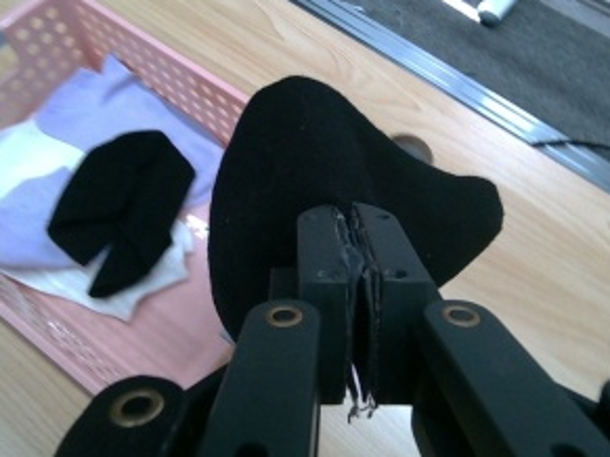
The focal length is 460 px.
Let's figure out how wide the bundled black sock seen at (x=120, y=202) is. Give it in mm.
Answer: 117 mm wide.
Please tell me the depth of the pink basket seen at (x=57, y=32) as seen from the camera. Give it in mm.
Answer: It's 383 mm away.
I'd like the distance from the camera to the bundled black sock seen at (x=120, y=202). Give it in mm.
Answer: The bundled black sock seen at (x=120, y=202) sits about 351 mm away.
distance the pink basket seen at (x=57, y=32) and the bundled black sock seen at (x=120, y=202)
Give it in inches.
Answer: My estimate is 6.4 in.
